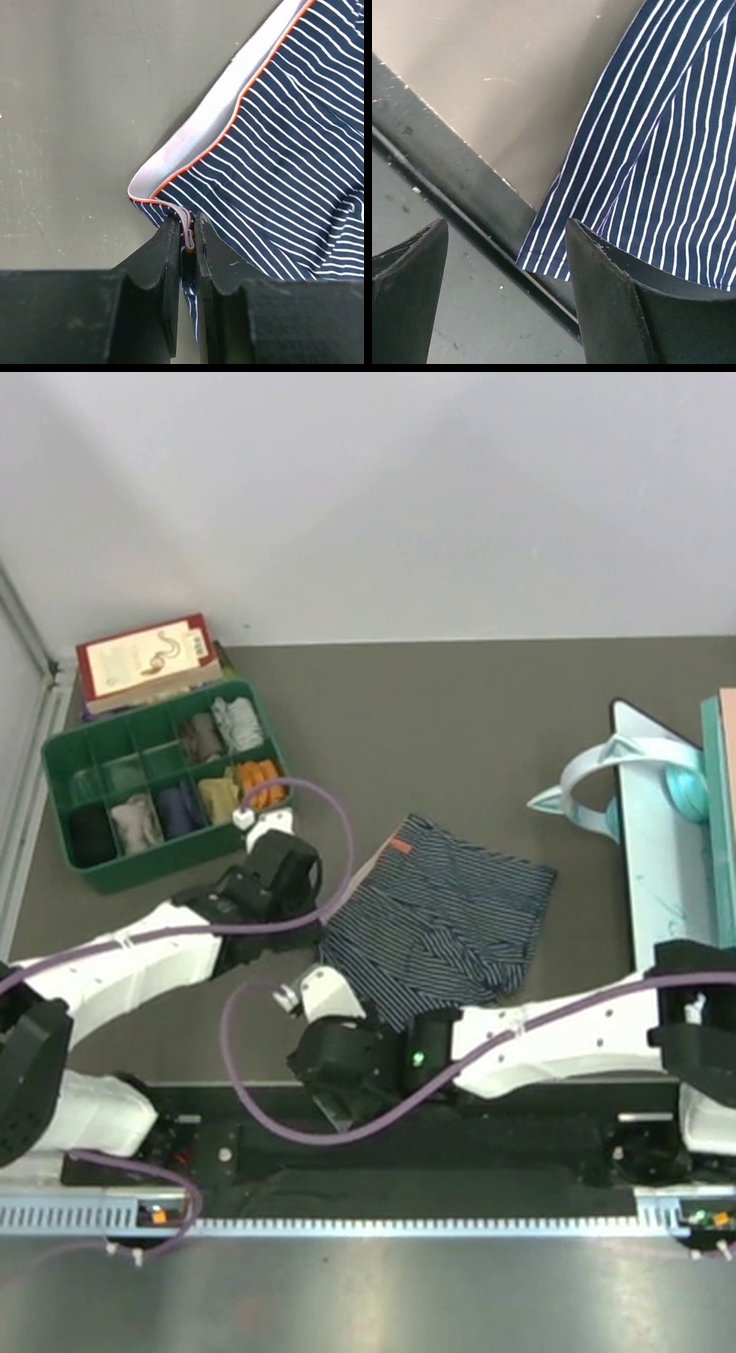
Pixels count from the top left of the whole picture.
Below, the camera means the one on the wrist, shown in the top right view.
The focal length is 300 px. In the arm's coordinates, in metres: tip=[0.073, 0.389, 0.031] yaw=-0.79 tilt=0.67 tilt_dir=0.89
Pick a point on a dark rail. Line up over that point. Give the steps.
Dark rail: at (446, 163)
Where the gripper would land: (511, 208)
Offset right in the image ≈ -0.040 m
Offset up in the image ≈ 0.025 m
Image right, in the arm's axes = (cos(yaw), sin(yaw)) = (cos(-0.79), sin(-0.79)) = (0.704, -0.710)
Image up, in the arm's axes = (-sin(yaw), cos(yaw)) = (0.710, 0.704)
Move = offset right × image right + offset up × image up = -0.040 × (0.704, -0.710) + 0.025 × (0.710, 0.704) = (-0.010, 0.046) m
New position = tip + move = (0.073, 0.389) + (-0.010, 0.046) = (0.063, 0.435) m
Distance to move = √((-0.010)² + 0.046²) = 0.047 m
Lined up to begin with (within 0.02 m)? 0.047 ≥ 0.02, so no
